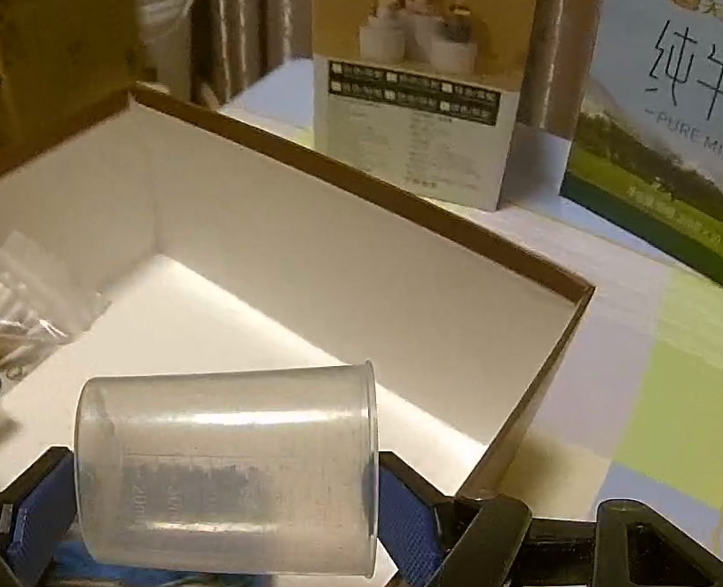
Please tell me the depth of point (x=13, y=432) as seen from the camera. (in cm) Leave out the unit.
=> 29.3
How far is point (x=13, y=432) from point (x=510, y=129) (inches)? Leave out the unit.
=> 13.1
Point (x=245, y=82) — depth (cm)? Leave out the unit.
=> 153.8
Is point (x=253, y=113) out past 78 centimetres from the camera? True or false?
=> false
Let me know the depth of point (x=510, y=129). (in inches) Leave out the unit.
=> 15.8
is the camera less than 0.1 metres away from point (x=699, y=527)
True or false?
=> false
